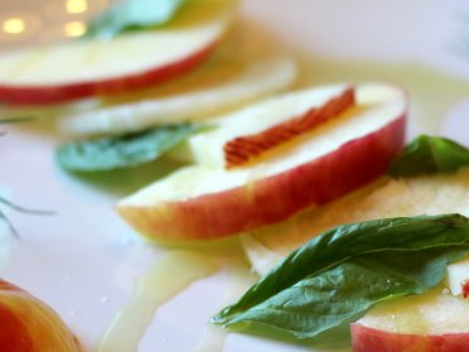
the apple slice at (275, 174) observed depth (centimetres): 37.7
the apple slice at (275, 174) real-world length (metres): 0.069
